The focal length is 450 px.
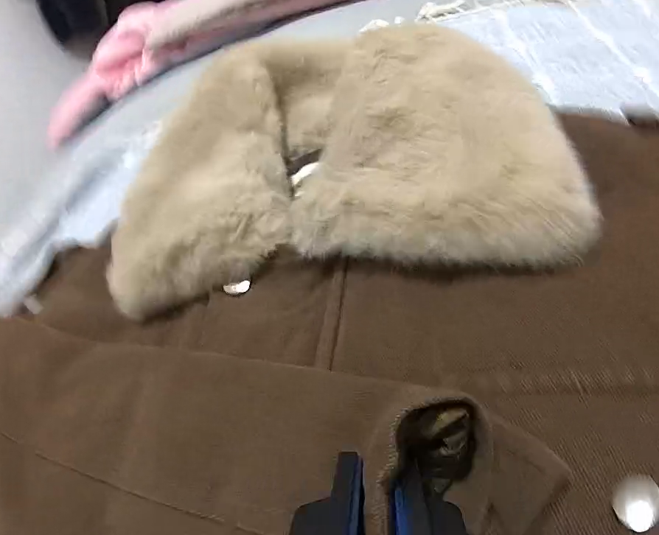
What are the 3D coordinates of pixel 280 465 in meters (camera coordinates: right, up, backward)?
(-0.016, -0.059, -0.129)

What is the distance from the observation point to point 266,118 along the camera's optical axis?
201 mm

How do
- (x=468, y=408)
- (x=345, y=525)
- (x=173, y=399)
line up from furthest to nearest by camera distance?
(x=173, y=399)
(x=468, y=408)
(x=345, y=525)

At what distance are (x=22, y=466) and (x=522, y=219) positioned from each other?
0.24 meters

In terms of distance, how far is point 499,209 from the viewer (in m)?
0.14

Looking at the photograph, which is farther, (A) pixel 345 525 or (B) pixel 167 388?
(B) pixel 167 388

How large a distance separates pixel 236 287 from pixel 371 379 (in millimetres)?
79

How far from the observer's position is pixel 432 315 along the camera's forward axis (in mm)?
145

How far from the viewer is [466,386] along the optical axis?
0.12 m

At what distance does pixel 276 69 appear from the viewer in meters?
0.22

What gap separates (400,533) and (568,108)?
8.04 inches

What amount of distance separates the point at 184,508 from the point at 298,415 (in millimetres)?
51

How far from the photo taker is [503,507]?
0.321 feet

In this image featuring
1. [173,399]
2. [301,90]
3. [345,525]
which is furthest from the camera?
[301,90]

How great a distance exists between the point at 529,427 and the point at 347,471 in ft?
0.17

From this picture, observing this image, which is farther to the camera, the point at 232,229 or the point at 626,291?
the point at 232,229

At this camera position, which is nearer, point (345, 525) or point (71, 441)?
point (345, 525)

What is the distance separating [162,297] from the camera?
7.70 inches

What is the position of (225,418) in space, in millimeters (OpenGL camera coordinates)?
(-36, -51, -148)

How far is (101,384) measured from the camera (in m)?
0.18

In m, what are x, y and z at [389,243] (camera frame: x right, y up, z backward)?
(0.021, 0.008, -0.158)

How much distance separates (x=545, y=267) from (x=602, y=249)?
0.073 feet

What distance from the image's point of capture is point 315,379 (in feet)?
0.48
